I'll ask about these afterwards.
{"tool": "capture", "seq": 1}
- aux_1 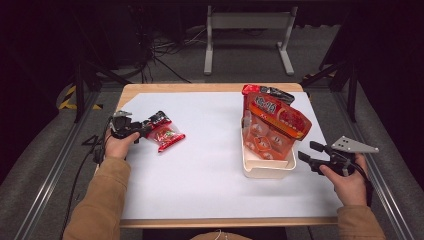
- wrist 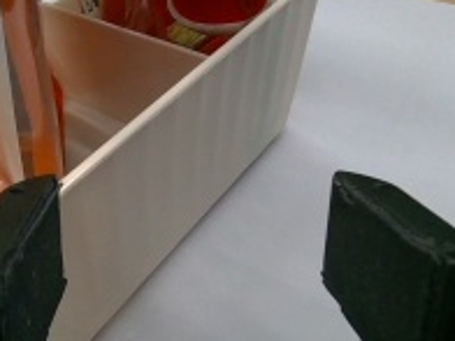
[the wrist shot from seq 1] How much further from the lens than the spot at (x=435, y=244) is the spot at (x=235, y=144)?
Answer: My estimate is 0.138m.
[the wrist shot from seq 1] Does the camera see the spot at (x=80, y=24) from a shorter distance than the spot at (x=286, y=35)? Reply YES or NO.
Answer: NO
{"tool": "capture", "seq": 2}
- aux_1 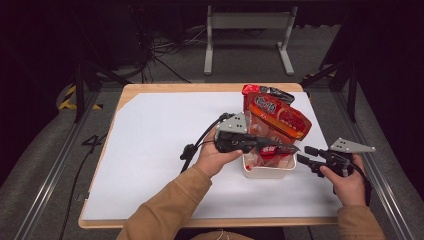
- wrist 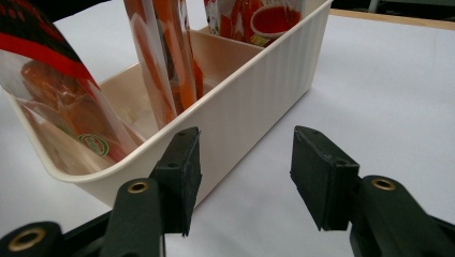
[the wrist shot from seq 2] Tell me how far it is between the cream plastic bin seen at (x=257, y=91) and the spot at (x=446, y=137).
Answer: ~0.166m
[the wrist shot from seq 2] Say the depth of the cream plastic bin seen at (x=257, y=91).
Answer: It's 0.154m away.
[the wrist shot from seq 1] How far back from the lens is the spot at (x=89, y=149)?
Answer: I'd estimate 0.254m.
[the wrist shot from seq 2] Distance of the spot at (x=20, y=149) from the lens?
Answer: Roughly 0.243m from the viewpoint.
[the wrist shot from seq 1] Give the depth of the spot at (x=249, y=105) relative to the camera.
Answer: About 0.205m.
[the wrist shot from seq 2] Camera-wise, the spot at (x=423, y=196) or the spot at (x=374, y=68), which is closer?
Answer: The spot at (x=423, y=196) is the nearer one.
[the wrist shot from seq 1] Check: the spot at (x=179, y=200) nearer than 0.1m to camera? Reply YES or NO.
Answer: NO
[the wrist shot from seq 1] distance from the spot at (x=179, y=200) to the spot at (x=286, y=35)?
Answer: Approximately 0.080m.
